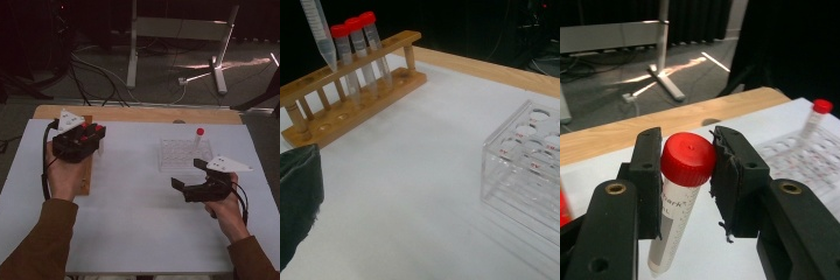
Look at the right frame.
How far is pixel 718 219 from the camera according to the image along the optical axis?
33.7 centimetres

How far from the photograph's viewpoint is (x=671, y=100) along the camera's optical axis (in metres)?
1.66

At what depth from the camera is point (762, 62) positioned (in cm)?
153.4

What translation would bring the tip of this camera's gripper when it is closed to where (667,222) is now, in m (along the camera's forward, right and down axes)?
(-0.002, -0.008, 0.029)

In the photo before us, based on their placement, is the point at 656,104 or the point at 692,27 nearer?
the point at 656,104

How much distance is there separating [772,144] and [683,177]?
0.29m

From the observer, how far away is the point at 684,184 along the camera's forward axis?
93 millimetres

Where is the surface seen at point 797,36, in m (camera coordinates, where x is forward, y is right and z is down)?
(1.314, 0.469, -0.505)

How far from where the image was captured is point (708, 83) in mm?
1925

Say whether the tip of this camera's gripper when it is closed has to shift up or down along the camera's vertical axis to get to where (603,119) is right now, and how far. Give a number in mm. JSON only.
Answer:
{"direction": "up", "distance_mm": 126}

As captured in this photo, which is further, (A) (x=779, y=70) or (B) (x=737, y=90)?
(B) (x=737, y=90)

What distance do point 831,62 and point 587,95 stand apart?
1341mm

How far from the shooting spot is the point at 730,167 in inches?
3.18

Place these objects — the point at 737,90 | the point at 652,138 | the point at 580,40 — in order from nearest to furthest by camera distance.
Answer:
1. the point at 652,138
2. the point at 580,40
3. the point at 737,90

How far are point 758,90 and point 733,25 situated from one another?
229.2 centimetres

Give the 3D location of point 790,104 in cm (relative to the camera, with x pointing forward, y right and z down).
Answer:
(60.3, 20.0, -8.0)

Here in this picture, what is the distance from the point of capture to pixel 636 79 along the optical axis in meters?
1.80

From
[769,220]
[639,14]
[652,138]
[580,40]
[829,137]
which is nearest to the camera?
[769,220]

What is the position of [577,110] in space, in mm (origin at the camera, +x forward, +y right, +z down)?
(1427, -726, -178)

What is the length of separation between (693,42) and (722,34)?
0.33 meters

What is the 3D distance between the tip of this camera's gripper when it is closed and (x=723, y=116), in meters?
0.45

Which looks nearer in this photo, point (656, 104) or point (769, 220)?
point (769, 220)

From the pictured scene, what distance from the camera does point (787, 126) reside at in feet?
1.74

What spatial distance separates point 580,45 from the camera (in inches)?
58.40

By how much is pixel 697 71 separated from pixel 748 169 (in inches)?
80.36

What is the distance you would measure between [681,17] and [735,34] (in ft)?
2.48

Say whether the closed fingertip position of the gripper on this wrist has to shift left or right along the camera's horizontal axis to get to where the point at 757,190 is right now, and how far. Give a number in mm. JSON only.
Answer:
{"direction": "right", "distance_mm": 23}
